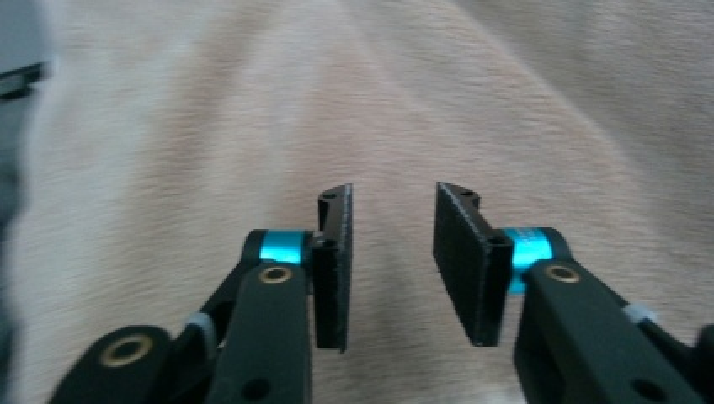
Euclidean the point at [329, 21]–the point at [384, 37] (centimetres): 3.6
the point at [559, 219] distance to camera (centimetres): 14.1
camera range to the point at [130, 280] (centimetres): 14.2
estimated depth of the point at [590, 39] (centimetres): 19.0
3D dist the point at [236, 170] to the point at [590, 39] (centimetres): 19.2
